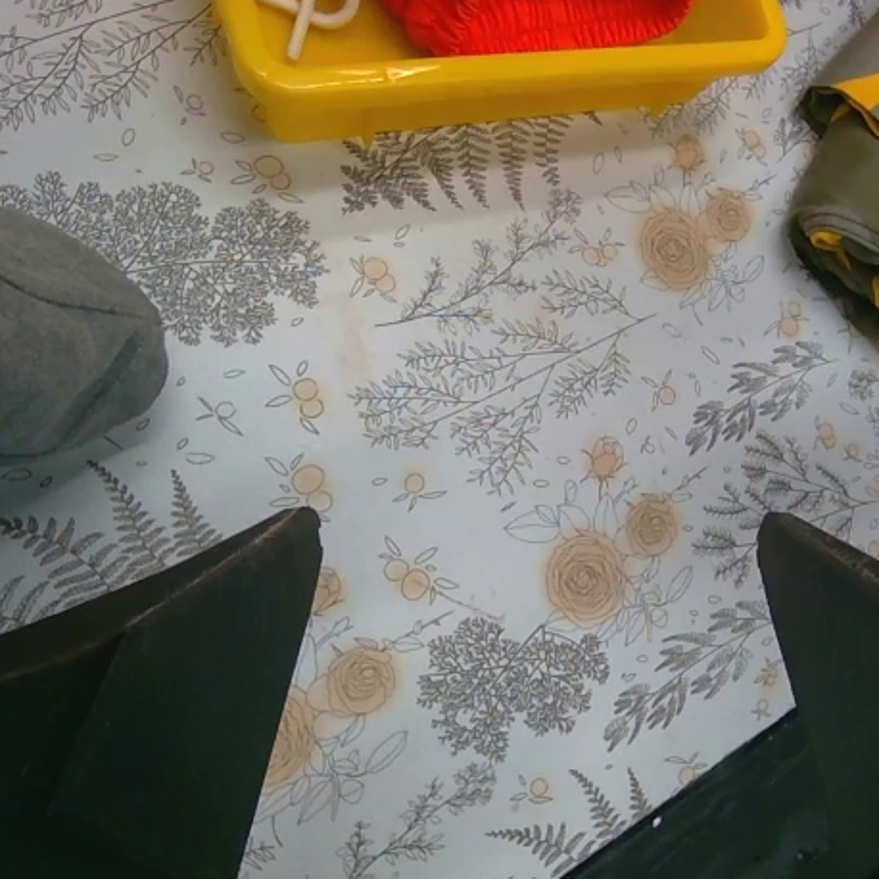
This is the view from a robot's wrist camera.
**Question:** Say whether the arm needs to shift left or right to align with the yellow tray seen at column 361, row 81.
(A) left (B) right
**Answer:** (A)

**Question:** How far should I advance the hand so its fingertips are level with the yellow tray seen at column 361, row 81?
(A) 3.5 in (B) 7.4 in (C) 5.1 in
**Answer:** (B)

